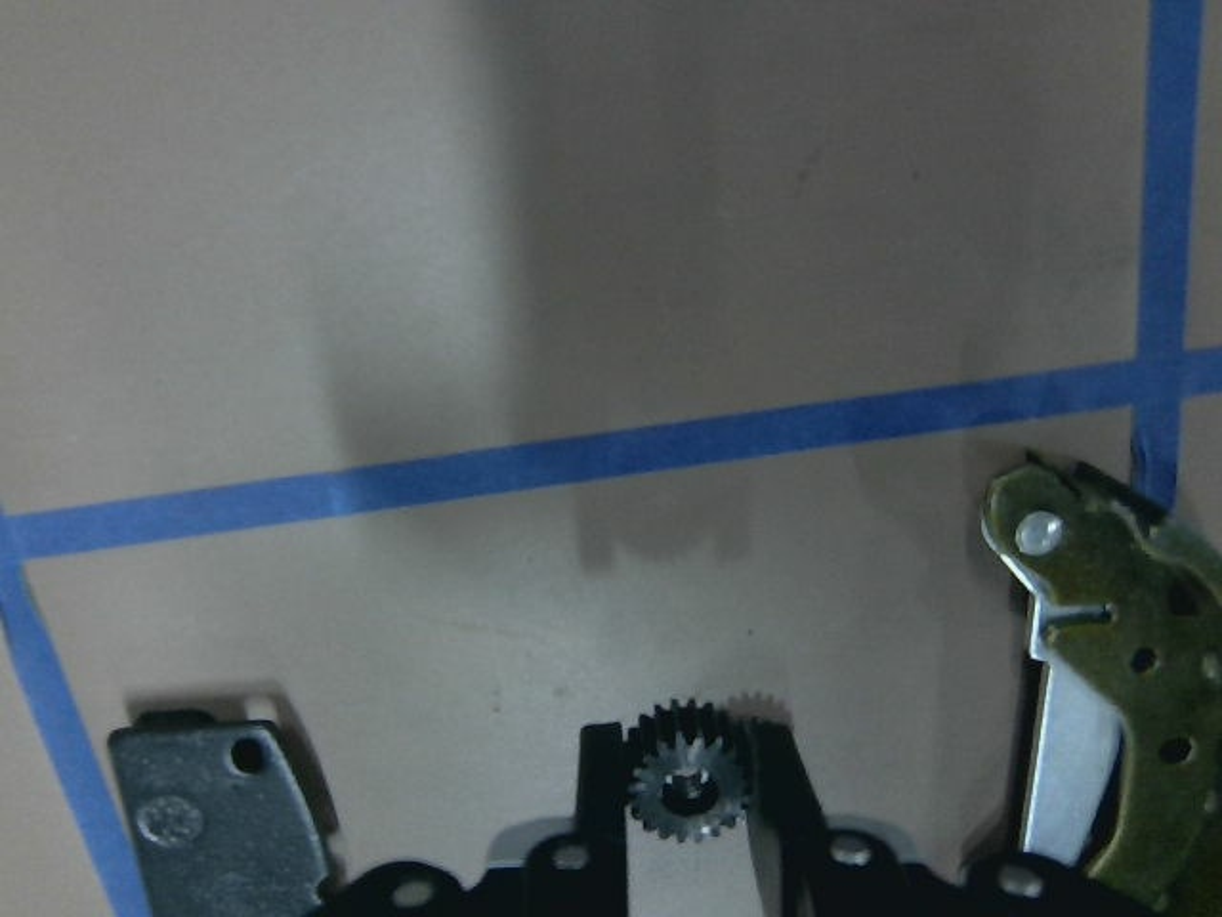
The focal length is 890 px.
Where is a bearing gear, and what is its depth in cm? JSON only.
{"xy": [690, 788], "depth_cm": 13.9}
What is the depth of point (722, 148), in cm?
16.4
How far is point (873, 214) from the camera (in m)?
0.169
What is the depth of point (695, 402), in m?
0.179
